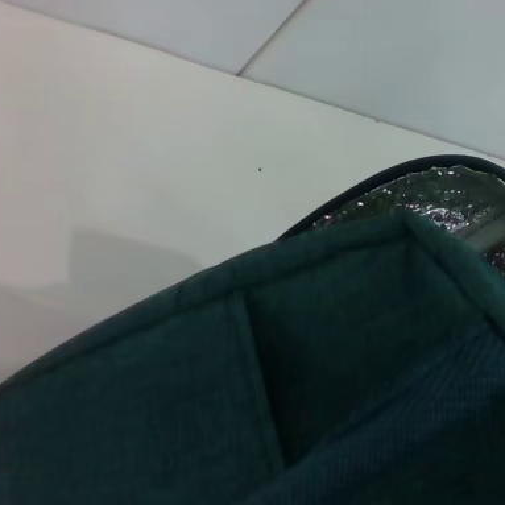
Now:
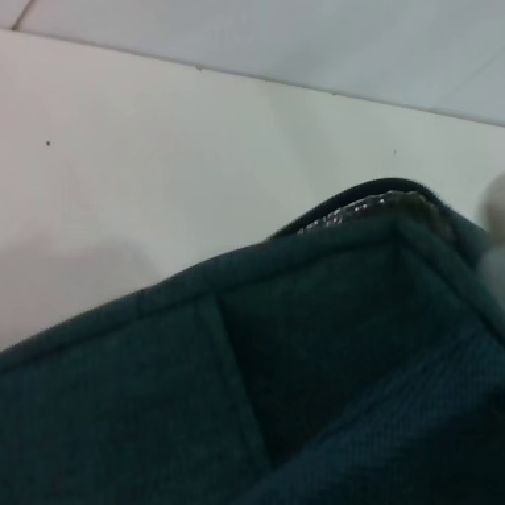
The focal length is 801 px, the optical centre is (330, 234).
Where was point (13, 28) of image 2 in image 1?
[238, 74]
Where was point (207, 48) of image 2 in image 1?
[387, 104]
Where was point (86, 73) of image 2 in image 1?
[289, 116]
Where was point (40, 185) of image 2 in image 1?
[251, 202]
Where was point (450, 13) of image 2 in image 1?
out of view
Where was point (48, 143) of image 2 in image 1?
[258, 169]
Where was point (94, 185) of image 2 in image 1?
[291, 208]
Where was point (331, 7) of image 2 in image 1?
[500, 76]
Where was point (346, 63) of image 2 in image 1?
[504, 128]
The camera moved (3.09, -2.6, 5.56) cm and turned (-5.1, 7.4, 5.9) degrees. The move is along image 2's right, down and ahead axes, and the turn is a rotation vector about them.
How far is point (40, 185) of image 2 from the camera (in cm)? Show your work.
In image 1: (251, 202)
Lens distortion: small
Without the rotation = (251, 202) rotated by (5.1, -7.4, -5.9) degrees = (137, 143)
Disparity in x = 137 - 40 = 97 px
Pixels from centre = 137 - 330 = -193 px
Depth = (focal length * move right - pixels from centre * move ahead) / disparity = (801 * 3.09 - (-193) * 5.56) / 97 = (2475.09 - (-1073.08)) / 97 = 3548.17 / 97 = 36.6 cm
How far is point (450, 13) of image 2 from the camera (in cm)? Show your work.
In image 1: out of view, so can't triangulate
Depth by eye ~ 56.6 cm
